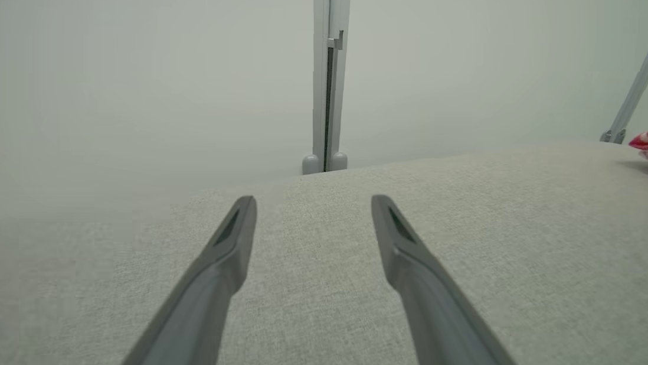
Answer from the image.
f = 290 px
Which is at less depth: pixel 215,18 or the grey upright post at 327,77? Pixel 215,18
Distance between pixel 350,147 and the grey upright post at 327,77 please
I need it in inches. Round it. Roughly 7 inches
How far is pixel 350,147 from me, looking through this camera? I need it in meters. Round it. Roughly 0.70 meters
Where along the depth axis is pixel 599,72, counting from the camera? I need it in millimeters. Roughly 814 millimeters
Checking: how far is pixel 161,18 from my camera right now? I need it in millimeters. Roughly 474 millimeters
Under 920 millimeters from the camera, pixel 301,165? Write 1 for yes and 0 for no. 1
